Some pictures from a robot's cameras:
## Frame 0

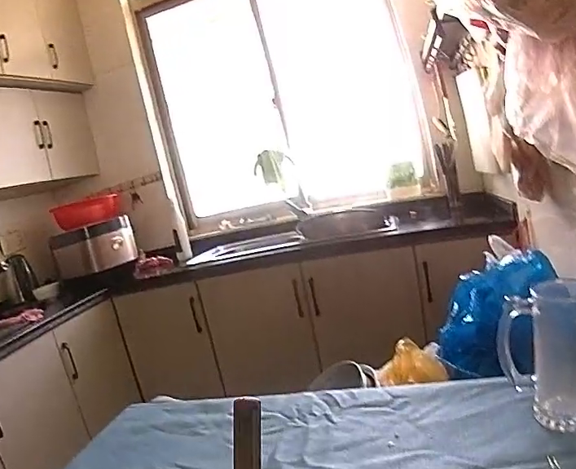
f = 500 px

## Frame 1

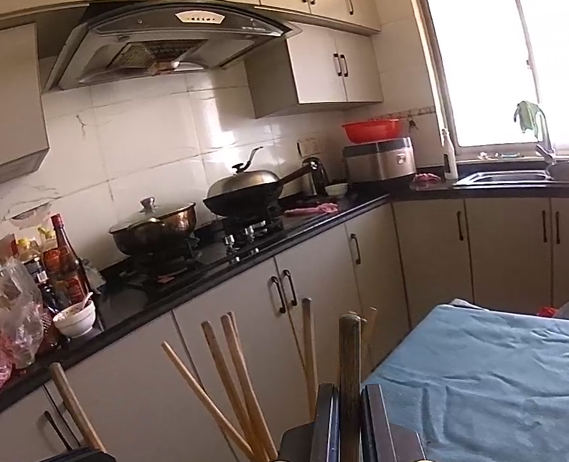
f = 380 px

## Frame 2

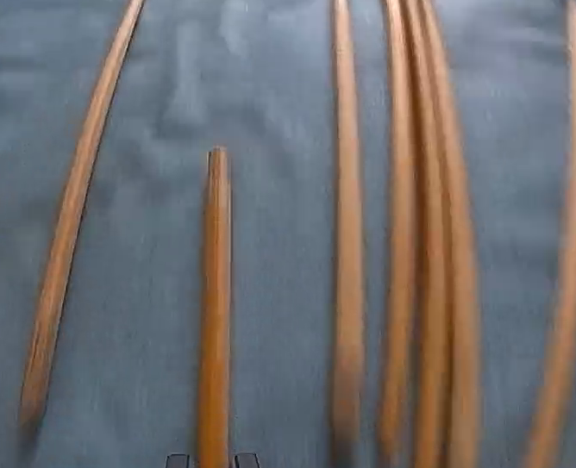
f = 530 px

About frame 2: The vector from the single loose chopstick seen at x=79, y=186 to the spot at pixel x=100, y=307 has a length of 0.05 metres.
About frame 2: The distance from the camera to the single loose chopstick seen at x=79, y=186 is 0.18 metres.
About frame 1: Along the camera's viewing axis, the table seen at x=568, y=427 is 0.29 metres out.
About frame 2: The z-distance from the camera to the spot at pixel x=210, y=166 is 0.18 metres.
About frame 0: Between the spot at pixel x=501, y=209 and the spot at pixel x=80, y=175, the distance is 1.76 metres.
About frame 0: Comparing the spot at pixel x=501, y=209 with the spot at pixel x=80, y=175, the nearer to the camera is the spot at pixel x=501, y=209.
